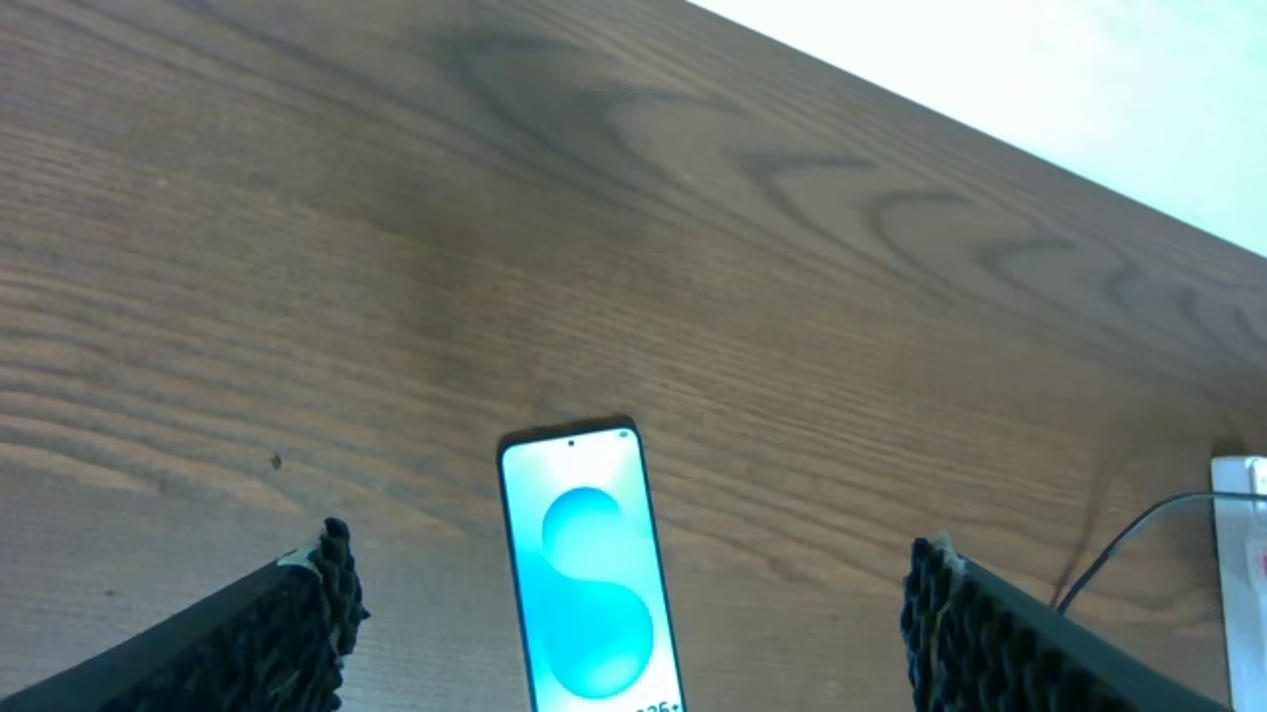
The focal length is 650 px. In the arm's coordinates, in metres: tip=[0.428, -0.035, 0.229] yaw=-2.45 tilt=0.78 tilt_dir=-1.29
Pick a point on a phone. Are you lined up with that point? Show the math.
Phone: at (596, 623)
Going straight down, the gripper lands at: (454, 534)
Error right in the picture ≈ 0.069 m
Error up in the picture ≈ -0.042 m
Picture right, in the arm's axes = (cos(yaw), sin(yaw)) = (cos(-2.45), sin(-2.45)) = (-0.770, -0.638)
Picture up, in the arm's axes = (-sin(yaw), cos(yaw)) = (0.638, -0.770)
Move = error right × picture right + error up × picture up = 0.069 × (-0.770, -0.638) + (-0.042) × (0.638, -0.770) = (-0.080, -0.012) m
Target = tip + move = (0.428, -0.035) + (-0.080, -0.012) = (0.348, -0.047) m
Distance to move = √((-0.080)² + (-0.012)²) = 0.081 m
Lined up (within 0.02 m)? 0.081 ≥ 0.02, so no
